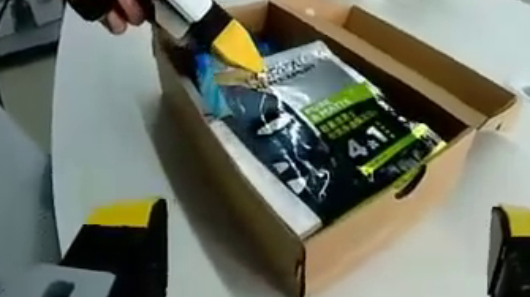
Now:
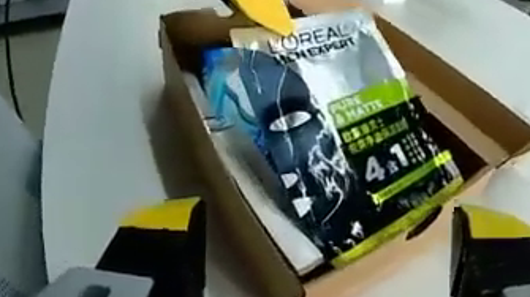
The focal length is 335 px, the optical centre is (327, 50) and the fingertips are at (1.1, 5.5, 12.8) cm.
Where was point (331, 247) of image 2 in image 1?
[328, 213]
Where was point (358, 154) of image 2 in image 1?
[338, 139]
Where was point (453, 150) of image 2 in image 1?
[430, 123]
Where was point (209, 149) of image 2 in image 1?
[211, 140]
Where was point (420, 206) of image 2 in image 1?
[408, 170]
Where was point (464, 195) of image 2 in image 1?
[447, 155]
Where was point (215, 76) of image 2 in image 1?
[208, 81]
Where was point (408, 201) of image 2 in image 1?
[397, 167]
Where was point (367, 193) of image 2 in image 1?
[355, 167]
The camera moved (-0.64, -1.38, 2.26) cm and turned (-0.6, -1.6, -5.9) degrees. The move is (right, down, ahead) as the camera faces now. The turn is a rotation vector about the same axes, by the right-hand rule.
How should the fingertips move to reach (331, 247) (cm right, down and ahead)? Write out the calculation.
In image 1: (328, 213)
Lens distortion: too large to triangulate
Estimated depth ≈ 15.8 cm
Right of the camera ≈ 0.2 cm
Down from the camera ≈ 10.6 cm
Offset = (right, down, depth) - fingertips = (0.2, 10.6, 15.8) - (1.1, 5.5, 12.8) = (-0.9, 5.1, 3.0) cm
Would closing now pinch that exact spot? no
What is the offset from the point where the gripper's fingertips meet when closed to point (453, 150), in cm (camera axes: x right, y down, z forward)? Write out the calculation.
In image 1: (430, 123)
Lens distortion: too large to triangulate
Estimated depth ≈ 22.7 cm
Right of the camera ≈ 9.2 cm
Down from the camera ≈ 7.4 cm
Offset = (right, down, depth) - fingertips = (9.2, 7.4, 22.7) - (1.1, 5.5, 12.8) = (8.1, 1.9, 9.9) cm
Would closing now pinch that exact spot? no
